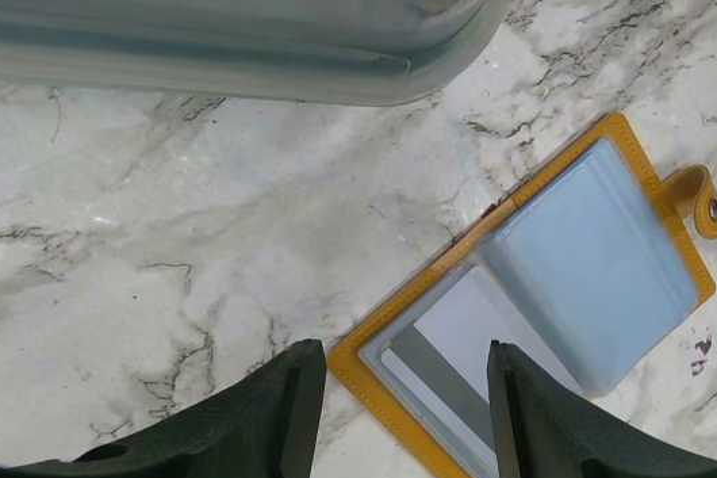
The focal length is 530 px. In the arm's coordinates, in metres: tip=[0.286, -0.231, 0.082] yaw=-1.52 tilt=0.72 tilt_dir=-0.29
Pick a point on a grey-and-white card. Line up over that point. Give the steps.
Grey-and-white card: pixel (445, 363)
Spot straight below the gripper: (365, 302)
Gap right in the picture ≈ 0.031 m
Gap up in the picture ≈ -0.025 m
Picture right, in the arm's axes = (cos(yaw), sin(yaw)) = (cos(-1.52), sin(-1.52)) = (0.051, -0.999)
Picture up, in the arm's axes = (-sin(yaw), cos(yaw)) = (0.999, 0.051)
Move = gap right · picture right + gap up · picture up = 0.031 · (0.051, -0.999) + (-0.025) · (0.999, 0.051) = (-0.023, -0.032) m
Target = tip + move = (0.286, -0.231) + (-0.023, -0.032) = (0.263, -0.263) m
Distance to move = √((-0.023)² + (-0.032)²) = 0.039 m
Lined up before moving (within 0.02 m)? 0.039 ≥ 0.02, so no
